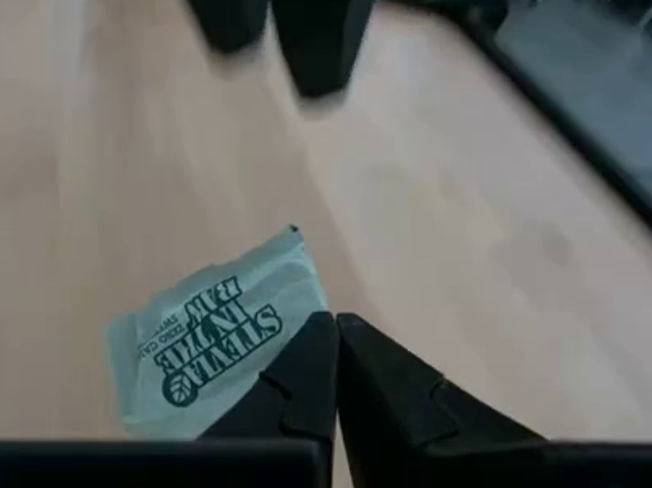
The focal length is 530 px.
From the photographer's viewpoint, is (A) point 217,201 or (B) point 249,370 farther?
(A) point 217,201

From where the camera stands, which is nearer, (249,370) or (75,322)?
(249,370)

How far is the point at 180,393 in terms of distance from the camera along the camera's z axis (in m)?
0.10

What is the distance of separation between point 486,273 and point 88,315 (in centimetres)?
22.3

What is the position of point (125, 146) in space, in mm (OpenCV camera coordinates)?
(-106, -51, 267)

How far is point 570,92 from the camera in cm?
350.4

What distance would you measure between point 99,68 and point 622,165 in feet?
1.43

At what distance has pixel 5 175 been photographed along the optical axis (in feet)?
0.73

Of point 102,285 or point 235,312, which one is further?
point 102,285

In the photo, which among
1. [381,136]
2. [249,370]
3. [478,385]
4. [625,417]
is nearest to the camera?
[249,370]

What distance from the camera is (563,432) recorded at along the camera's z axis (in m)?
0.26

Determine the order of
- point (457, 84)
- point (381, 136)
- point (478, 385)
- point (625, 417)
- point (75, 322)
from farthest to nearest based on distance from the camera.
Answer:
1. point (457, 84)
2. point (381, 136)
3. point (625, 417)
4. point (478, 385)
5. point (75, 322)

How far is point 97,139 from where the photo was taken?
261 millimetres

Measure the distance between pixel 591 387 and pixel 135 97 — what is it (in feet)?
0.98

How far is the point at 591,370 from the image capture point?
295 millimetres

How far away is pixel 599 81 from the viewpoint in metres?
3.95

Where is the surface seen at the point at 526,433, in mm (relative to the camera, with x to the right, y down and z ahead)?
(23, 22, 63)

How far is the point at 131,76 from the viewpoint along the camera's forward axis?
0.31 meters

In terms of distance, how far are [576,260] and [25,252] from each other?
1.105 ft

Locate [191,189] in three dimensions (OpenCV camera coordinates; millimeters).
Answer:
(-69, -28, 265)

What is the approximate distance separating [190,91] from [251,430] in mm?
302

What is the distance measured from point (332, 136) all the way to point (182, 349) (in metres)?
0.27

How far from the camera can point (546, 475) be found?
37 millimetres
